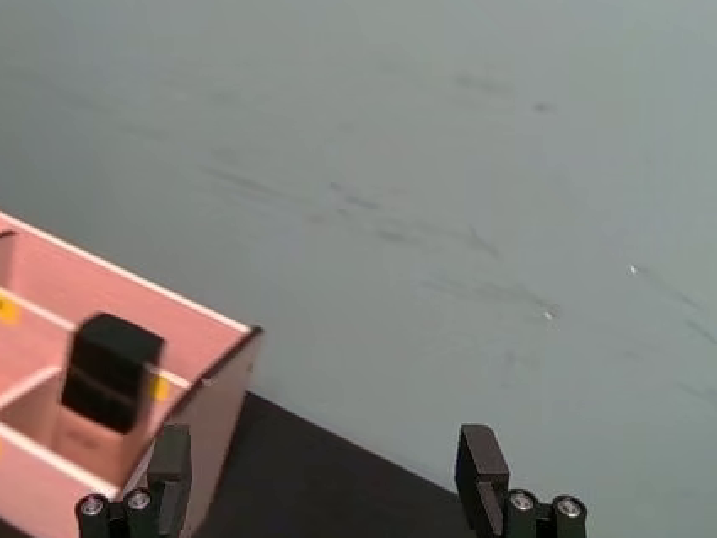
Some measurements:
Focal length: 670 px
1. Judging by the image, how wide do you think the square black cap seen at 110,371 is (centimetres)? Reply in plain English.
For the square black cap seen at 110,371, the width is 4.2 cm.
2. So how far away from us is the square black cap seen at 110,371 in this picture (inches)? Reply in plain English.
The camera sees the square black cap seen at 110,371 at a depth of 11.5 in.
